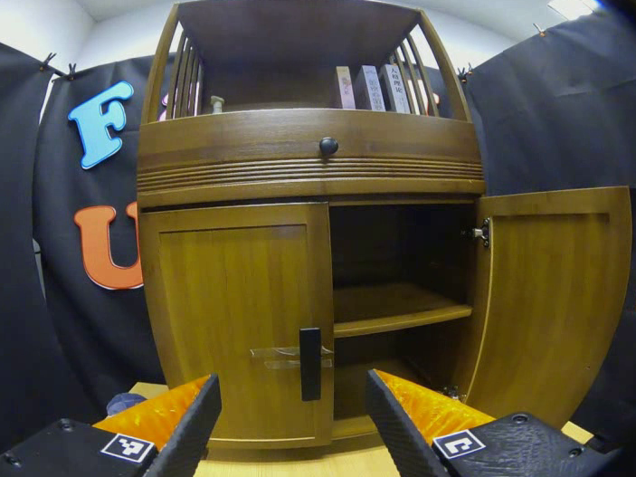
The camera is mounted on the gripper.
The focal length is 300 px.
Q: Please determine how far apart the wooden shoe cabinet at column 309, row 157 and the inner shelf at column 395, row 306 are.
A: 320 millimetres
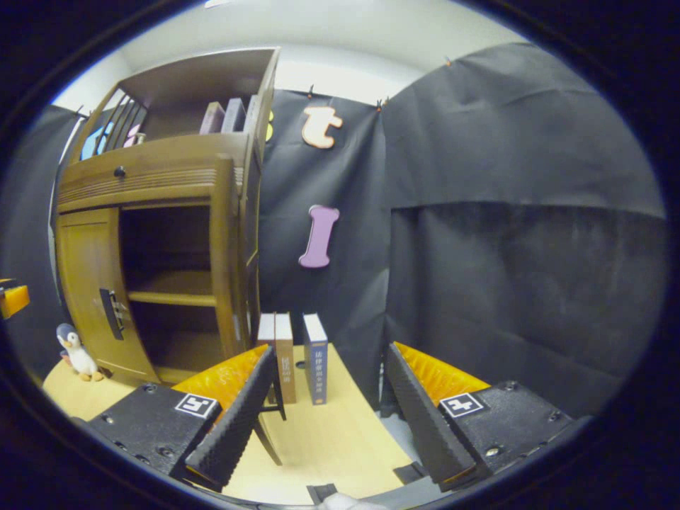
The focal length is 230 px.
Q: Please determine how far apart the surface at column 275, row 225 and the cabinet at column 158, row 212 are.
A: 499 millimetres
